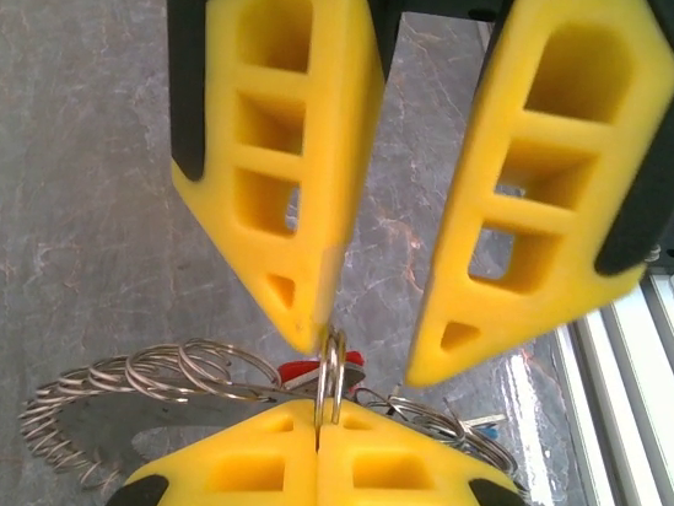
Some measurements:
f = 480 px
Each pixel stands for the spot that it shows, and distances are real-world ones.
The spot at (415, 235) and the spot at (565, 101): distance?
approximately 26.4 cm
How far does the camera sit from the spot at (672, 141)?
approximately 5.8 cm
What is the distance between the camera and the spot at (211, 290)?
approximately 30.7 cm
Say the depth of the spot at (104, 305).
approximately 30.0 cm
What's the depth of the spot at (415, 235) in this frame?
approximately 33.2 cm
